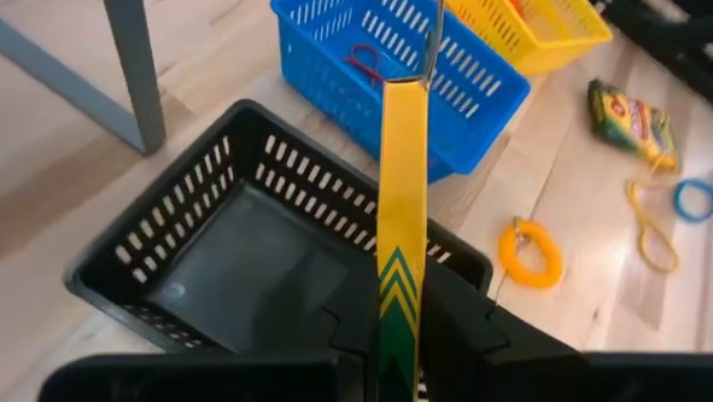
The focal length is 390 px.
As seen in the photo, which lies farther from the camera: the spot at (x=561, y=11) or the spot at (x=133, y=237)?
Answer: the spot at (x=561, y=11)
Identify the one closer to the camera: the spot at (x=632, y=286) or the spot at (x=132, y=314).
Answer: the spot at (x=132, y=314)
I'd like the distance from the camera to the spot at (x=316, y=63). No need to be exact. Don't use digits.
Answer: twenty-four centimetres
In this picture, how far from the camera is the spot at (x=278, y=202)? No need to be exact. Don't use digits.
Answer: twenty-three centimetres
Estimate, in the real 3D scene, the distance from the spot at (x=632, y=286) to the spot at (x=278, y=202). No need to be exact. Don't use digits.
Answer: twenty-nine centimetres
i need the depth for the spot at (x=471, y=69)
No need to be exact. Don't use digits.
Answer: twenty-nine centimetres
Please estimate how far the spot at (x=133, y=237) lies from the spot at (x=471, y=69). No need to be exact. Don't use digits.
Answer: twenty-five centimetres
